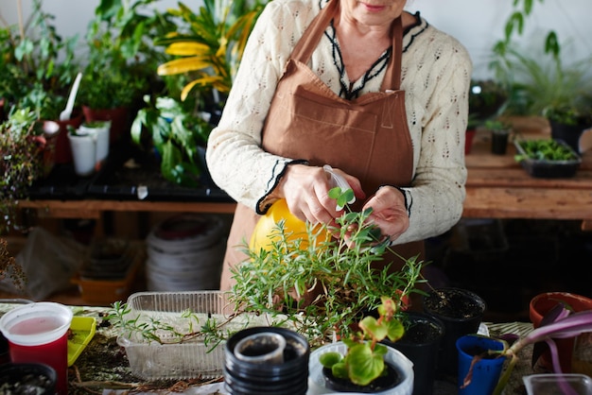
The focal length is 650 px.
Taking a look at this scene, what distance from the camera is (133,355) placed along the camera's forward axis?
1.22 meters

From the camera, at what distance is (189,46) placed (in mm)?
2602

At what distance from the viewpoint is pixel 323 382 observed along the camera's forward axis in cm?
104

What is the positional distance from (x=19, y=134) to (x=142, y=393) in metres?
1.30

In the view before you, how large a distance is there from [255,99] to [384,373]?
856 mm

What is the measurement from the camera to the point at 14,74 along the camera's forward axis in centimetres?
272

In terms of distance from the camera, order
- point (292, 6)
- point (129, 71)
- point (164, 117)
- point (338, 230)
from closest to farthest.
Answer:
1. point (338, 230)
2. point (292, 6)
3. point (164, 117)
4. point (129, 71)

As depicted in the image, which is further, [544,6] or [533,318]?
[544,6]

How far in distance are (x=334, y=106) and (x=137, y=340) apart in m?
0.75

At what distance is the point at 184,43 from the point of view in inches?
103

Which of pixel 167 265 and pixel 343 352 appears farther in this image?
pixel 167 265

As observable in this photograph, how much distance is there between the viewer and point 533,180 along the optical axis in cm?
255

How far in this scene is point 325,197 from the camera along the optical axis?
1367 millimetres

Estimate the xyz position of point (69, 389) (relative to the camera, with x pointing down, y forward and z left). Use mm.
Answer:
(358, 1210, 421)

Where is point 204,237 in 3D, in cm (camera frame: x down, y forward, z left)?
(18, 286, 40)

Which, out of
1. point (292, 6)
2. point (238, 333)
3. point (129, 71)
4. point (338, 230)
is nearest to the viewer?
point (238, 333)

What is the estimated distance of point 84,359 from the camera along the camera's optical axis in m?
1.31

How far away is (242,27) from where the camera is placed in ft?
8.95

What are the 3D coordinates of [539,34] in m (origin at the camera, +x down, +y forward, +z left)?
(-0.79, 3.16, -1.18)

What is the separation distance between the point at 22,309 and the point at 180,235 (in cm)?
166

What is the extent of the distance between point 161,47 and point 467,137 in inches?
60.1

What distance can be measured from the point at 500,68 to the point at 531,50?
0.66ft

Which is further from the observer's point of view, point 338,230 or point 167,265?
point 167,265
